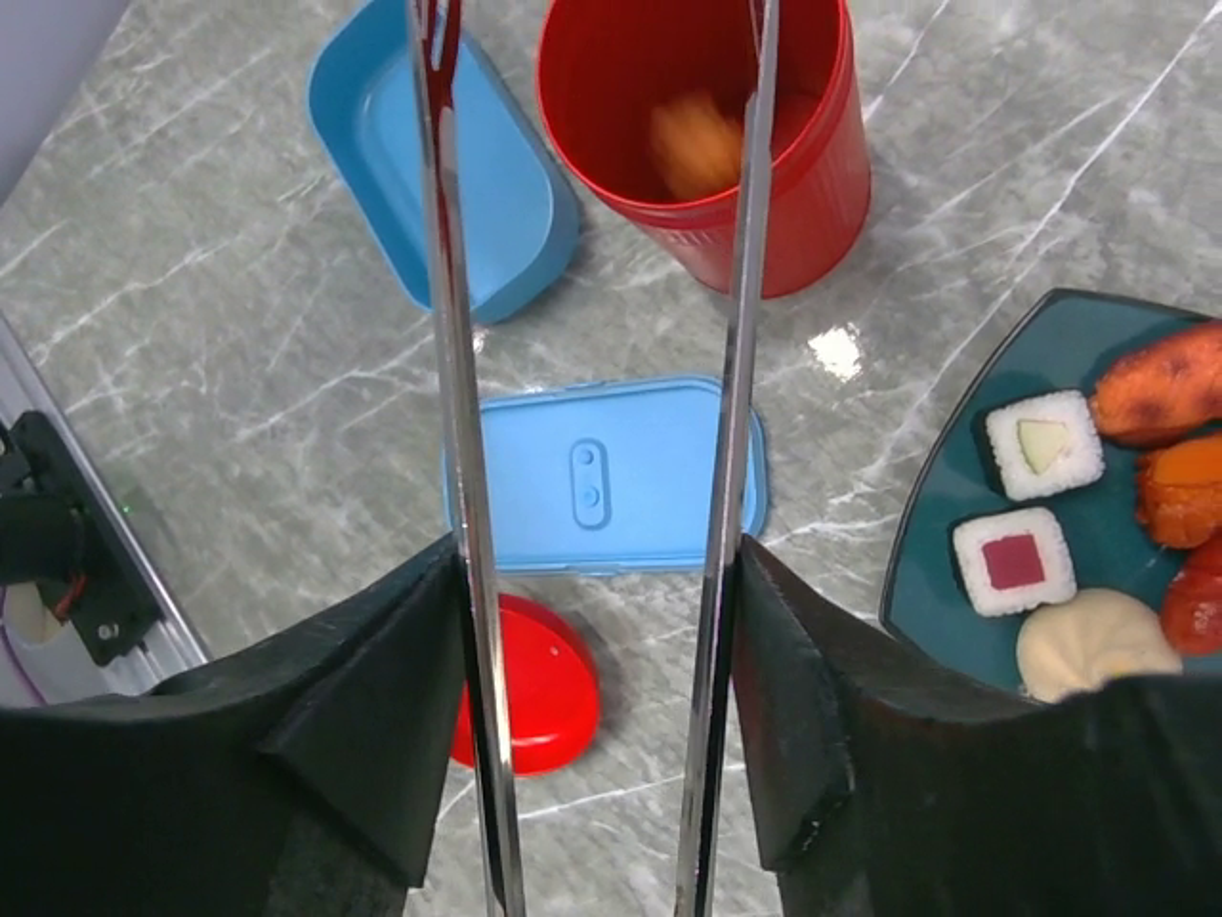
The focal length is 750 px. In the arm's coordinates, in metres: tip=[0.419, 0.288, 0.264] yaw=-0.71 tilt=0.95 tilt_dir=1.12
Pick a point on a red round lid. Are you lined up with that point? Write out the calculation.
Red round lid: pixel (548, 663)
Going straight down, the gripper lands at: (786, 504)
Offset right in the picture ≈ -0.125 m
Offset up in the picture ≈ -0.086 m
Picture right, in the arm's axes = (cos(yaw), sin(yaw)) = (cos(-0.71), sin(-0.71)) = (0.758, -0.652)
Picture up, in the arm's axes = (-sin(yaw), cos(yaw)) = (0.652, 0.758)
Move = offset right × picture right + offset up × picture up = -0.125 × (0.758, -0.652) + (-0.086) × (0.652, 0.758) = (-0.151, 0.016) m
Goal = tip + move = (0.419, 0.288) + (-0.151, 0.016) = (0.268, 0.304) m
Length of the move = √((-0.151)² + 0.016²) = 0.152 m
Lined up (within 0.02 m)? 0.152 ≥ 0.02, so no
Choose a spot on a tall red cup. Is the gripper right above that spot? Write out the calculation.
Tall red cup: pixel (617, 58)
Going straight down, the gripper lands at: (786, 504)
Offset right in the picture ≈ -0.048 m
Offset up in the picture ≈ 0.182 m
Picture right, in the arm's axes = (cos(yaw), sin(yaw)) = (cos(-0.71), sin(-0.71)) = (0.758, -0.652)
Picture up, in the arm's axes = (-sin(yaw), cos(yaw)) = (0.652, 0.758)
Move = offset right × picture right + offset up × picture up = -0.048 × (0.758, -0.652) + 0.182 × (0.652, 0.758) = (0.082, 0.169) m
Goal = tip + move = (0.419, 0.288) + (0.082, 0.169) = (0.501, 0.457) m
Length of the move = √(0.082² + 0.169²) = 0.188 m
Lined up (within 0.02 m)? 0.188 ≥ 0.02, so no
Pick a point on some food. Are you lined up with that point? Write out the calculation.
Food: pixel (1089, 640)
Going straight down, the gripper lands at: (786, 504)
Offset right in the picture ≈ 0.126 m
Offset up in the picture ≈ -0.051 m
Picture right, in the arm's axes = (cos(yaw), sin(yaw)) = (cos(-0.71), sin(-0.71)) = (0.758, -0.652)
Picture up, in the arm's axes = (-sin(yaw), cos(yaw)) = (0.652, 0.758)
Move = offset right × picture right + offset up × picture up = 0.126 × (0.758, -0.652) + (-0.051) × (0.652, 0.758) = (0.062, -0.121) m
Goal = tip + move = (0.419, 0.288) + (0.062, -0.121) = (0.481, 0.167) m
Length of the move = √(0.062² + (-0.121)²) = 0.136 m
Lined up (within 0.02 m)? 0.136 ≥ 0.02, so no
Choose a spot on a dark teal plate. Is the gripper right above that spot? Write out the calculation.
Dark teal plate: pixel (1075, 333)
Going straight down, the gripper lands at: (786, 504)
Offset right in the picture ≈ 0.126 m
Offset up in the picture ≈ 0.076 m
Picture right, in the arm's axes = (cos(yaw), sin(yaw)) = (cos(-0.71), sin(-0.71)) = (0.758, -0.652)
Picture up, in the arm's axes = (-sin(yaw), cos(yaw)) = (0.652, 0.758)
Move = offset right × picture right + offset up × picture up = 0.126 × (0.758, -0.652) + 0.076 × (0.652, 0.758) = (0.145, -0.025) m
Goal = tip + move = (0.419, 0.288) + (0.145, -0.025) = (0.564, 0.263) m
Length of the move = √(0.145² + (-0.025)²) = 0.147 m
Lined up (within 0.02 m)? 0.147 ≥ 0.02, so no
